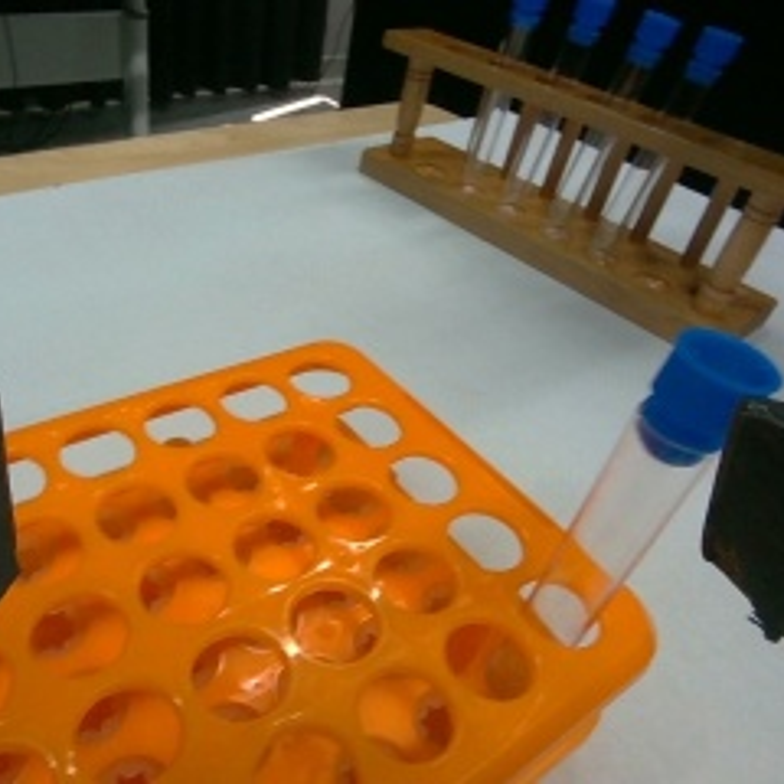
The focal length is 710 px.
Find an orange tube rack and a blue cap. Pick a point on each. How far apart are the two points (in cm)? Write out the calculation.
Orange tube rack: at (282, 573), depth ≈ 15.5 cm
Blue cap: at (713, 387), depth ≈ 10.4 cm
Difference in the image plane ≈ 7.6 cm
Depth difference = 15.5 − 10.4 = 5.1 cm
Total distance = √(difference in the image plane² + depth difference²) = √(7.6² + 5.1²) = 9.2 cm
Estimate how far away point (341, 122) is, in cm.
59.7
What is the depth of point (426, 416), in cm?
19.7
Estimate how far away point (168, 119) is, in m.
2.227
